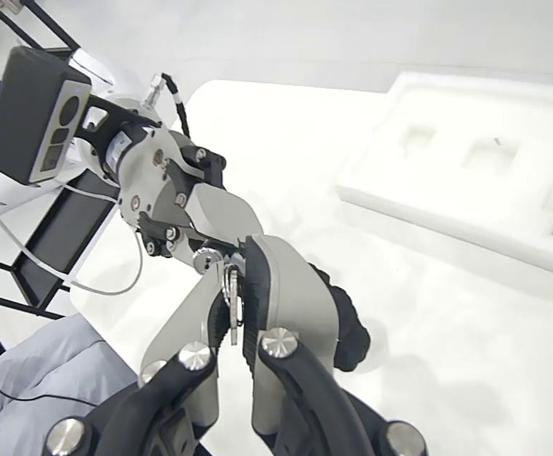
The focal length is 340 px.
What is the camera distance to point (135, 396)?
69mm

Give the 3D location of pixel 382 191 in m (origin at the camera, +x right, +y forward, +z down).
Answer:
(0.135, 0.461, -0.048)

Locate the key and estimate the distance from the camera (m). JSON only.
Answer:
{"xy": [232, 301], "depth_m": 0.111}

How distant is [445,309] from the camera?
1.317 feet

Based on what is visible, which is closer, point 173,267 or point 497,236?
point 497,236

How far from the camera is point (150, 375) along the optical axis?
7.8 centimetres

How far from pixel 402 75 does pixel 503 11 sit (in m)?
1.14

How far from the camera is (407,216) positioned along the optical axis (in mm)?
452

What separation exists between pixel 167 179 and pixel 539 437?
0.42 meters

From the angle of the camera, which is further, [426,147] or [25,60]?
[426,147]

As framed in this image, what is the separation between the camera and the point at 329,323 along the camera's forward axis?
100 mm

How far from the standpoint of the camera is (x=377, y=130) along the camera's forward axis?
1.686 ft

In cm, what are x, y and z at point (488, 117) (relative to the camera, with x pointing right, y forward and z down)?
(26.4, 45.0, -13.9)

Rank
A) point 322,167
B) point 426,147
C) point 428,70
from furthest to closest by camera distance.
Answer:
point 428,70, point 322,167, point 426,147

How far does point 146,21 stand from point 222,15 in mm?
890

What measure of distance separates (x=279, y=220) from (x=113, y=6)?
142.10 inches

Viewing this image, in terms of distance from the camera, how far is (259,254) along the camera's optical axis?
0.12m

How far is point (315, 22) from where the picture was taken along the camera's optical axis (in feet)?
5.58
